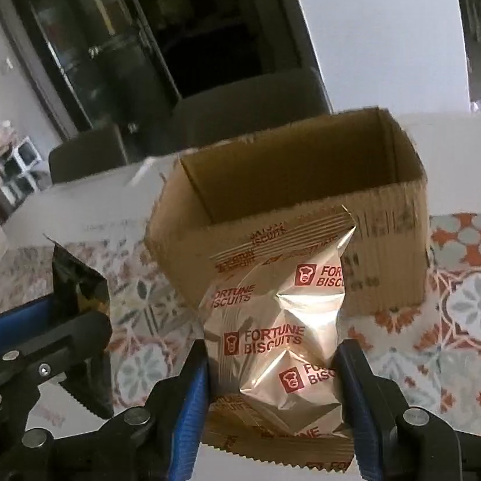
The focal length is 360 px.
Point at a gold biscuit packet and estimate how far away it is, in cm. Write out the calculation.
Location: (271, 307)
Edges: (205, 337), (337, 338)
Apparent span = √((337 − 205)² + (338 − 337)²) = 132 px
Real span ≈ 4.0 cm
Depth = focal length × real span ÷ apparent span = 360 × 4.0 ÷ 132 = 10.9 cm
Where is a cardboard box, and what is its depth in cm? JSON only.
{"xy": [229, 191], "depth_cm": 40.9}
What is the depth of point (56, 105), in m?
1.685
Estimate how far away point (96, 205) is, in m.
0.757
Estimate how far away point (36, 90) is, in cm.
156.8
